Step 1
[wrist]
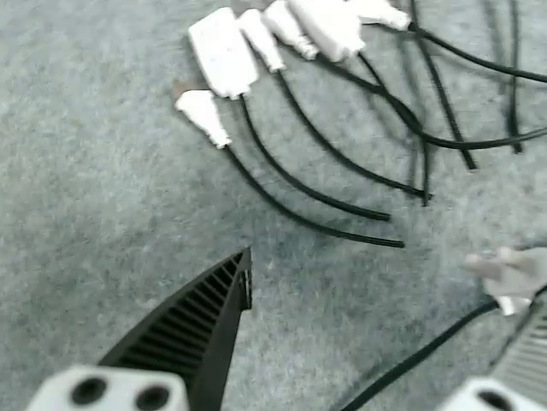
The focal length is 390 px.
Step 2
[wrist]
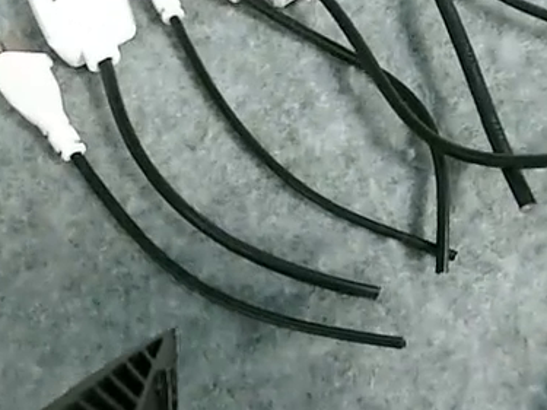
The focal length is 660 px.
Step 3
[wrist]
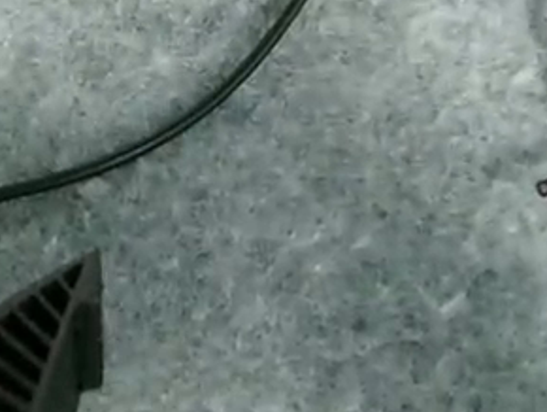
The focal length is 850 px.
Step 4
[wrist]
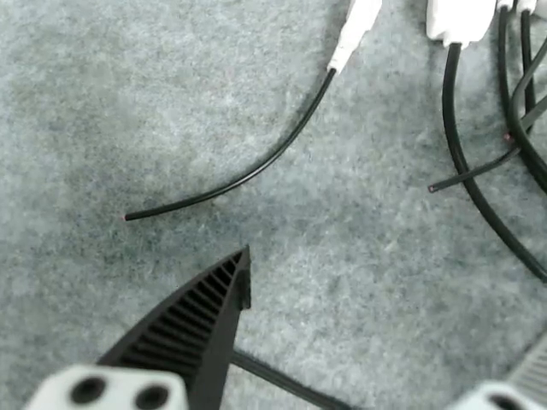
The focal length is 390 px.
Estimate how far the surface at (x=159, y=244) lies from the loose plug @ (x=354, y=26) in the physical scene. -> approximately 0.140 meters
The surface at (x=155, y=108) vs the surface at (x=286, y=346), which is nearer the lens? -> the surface at (x=286, y=346)
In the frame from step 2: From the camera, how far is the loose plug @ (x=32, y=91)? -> approximately 0.217 meters
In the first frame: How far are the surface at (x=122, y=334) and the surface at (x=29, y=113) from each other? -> approximately 0.174 meters
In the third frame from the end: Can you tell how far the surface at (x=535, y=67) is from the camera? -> approximately 0.223 meters
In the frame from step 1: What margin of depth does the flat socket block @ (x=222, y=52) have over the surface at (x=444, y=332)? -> approximately 0.031 meters
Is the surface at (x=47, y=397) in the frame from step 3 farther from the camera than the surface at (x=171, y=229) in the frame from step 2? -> no
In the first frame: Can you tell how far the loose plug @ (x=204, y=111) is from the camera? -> approximately 0.240 meters
